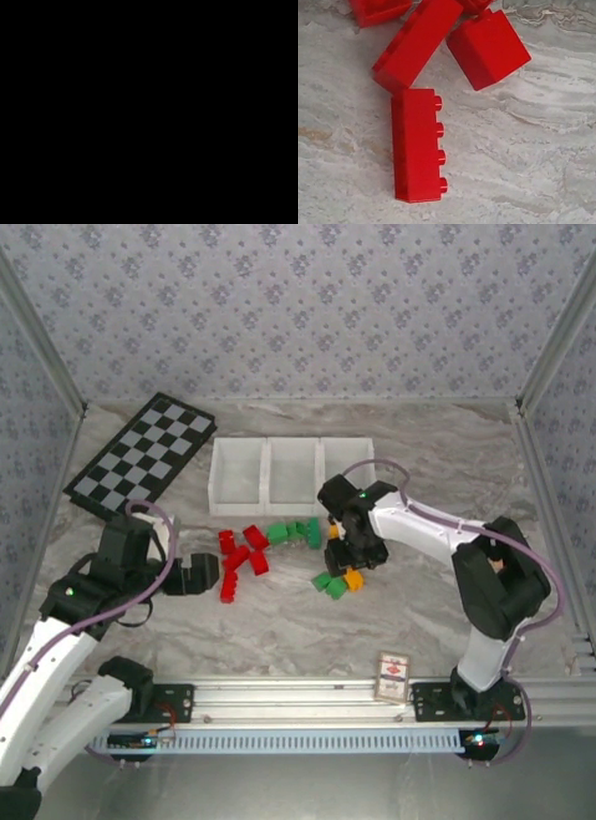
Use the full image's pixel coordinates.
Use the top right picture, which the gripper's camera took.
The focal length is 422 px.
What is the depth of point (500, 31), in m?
0.266
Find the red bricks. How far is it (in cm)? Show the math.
Position in the image: (415, 142)
Edges: (416, 88), (421, 201)
Apparent size = √((421 − 416)² + (201 − 88)²) = 113 px
Physical size ≈ 6.4 cm
Distance from the camera = focal length × physical size / apparent size = 422 × 6.4 / 113 = 23.9 cm
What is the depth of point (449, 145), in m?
0.275
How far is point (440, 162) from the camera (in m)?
0.241
